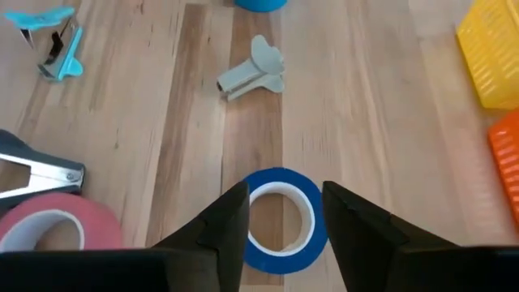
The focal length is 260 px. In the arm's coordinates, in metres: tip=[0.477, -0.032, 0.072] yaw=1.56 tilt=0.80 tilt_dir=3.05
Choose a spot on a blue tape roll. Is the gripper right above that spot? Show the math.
Blue tape roll: pixel (279, 218)
Going straight down, the gripper lands at: (271, 220)
Gap right in the image ~ 0.005 m
Gap up in the image ~ 0.001 m
Image right, in the arm's axes = (cos(yaw), sin(yaw)) = (cos(1.56), sin(1.56)) = (0.011, 1.000)
Image up, in the arm's axes = (-sin(yaw), cos(yaw)) = (-1.000, 0.011)
Move = gap right * image right + gap up * image up = 0.005 * (0.011, 1.000) + 0.001 * (-1.000, 0.011) = (-0.001, 0.005) m
New position = tip + move = (0.477, -0.032) + (-0.001, 0.005) = (0.476, -0.027) m
Distance to move = sqrt((-0.001)**2 + 0.005**2) = 0.005 m
Lined up (within 0.02 m)? 0.005 < 0.02, so yes
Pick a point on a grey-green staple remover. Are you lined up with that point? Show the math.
Grey-green staple remover: pixel (253, 72)
Going straight down, the gripper lands at: (271, 220)
Gap right in the image ~ -0.015 m
Gap up in the image ~ 0.102 m
Image right, in the arm's axes = (cos(yaw), sin(yaw)) = (cos(1.56), sin(1.56)) = (0.011, 1.000)
Image up, in the arm's axes = (-sin(yaw), cos(yaw)) = (-1.000, 0.011)
Move = gap right * image right + gap up * image up = -0.015 * (0.011, 1.000) + 0.102 * (-1.000, 0.011) = (-0.102, -0.014) m
New position = tip + move = (0.477, -0.032) + (-0.102, -0.014) = (0.375, -0.046) m
Distance to move = sqrt((-0.102)**2 + (-0.014)**2) = 0.103 m
Lined up (within 0.02 m)? 0.103 >= 0.02, so no
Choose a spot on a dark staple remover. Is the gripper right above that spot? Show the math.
Dark staple remover: pixel (36, 165)
Going straight down, the gripper lands at: (271, 220)
Gap right in the image ~ -0.146 m
Gap up in the image ~ 0.026 m
Image right, in the arm's axes = (cos(yaw), sin(yaw)) = (cos(1.56), sin(1.56)) = (0.011, 1.000)
Image up, in the arm's axes = (-sin(yaw), cos(yaw)) = (-1.000, 0.011)
Move = gap right * image right + gap up * image up = -0.146 * (0.011, 1.000) + 0.026 * (-1.000, 0.011) = (-0.028, -0.146) m
New position = tip + move = (0.477, -0.032) + (-0.028, -0.146) = (0.449, -0.178) m
Distance to move = sqrt((-0.028)**2 + (-0.146)**2) = 0.149 m
Lined up (within 0.02 m)? 0.149 >= 0.02, so no
